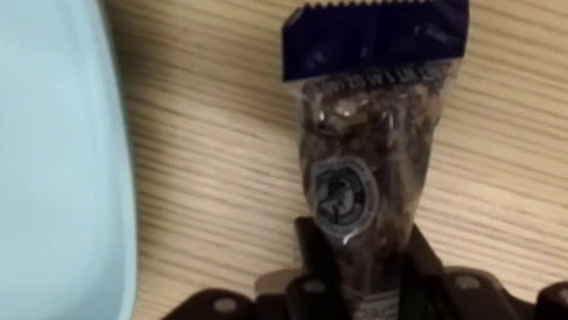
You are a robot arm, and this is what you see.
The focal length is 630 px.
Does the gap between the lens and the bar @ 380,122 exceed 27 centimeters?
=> No.
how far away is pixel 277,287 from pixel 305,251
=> ~1.3 centimeters
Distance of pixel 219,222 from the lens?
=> Its depth is about 21.1 centimeters.
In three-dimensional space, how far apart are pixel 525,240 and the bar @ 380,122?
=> About 9.7 centimeters apart.
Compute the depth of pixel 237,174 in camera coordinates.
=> 20.4 centimeters.
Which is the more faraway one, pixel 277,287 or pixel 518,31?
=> Pixel 518,31 is further.
